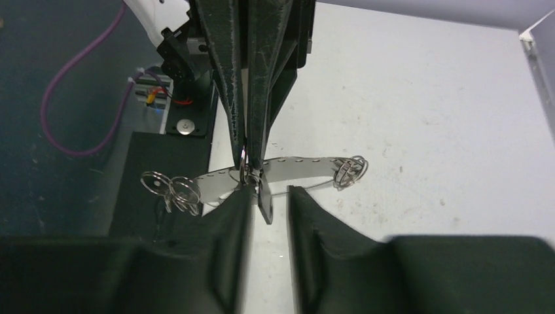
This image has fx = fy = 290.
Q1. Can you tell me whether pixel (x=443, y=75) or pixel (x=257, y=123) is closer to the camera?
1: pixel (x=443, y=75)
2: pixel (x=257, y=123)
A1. 2

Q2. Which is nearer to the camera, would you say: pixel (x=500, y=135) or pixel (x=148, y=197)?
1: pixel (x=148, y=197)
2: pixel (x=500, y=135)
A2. 1

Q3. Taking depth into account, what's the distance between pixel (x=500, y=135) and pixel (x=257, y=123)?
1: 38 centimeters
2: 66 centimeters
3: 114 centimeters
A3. 2

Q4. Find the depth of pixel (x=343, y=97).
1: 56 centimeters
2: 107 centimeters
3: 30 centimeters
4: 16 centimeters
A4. 1

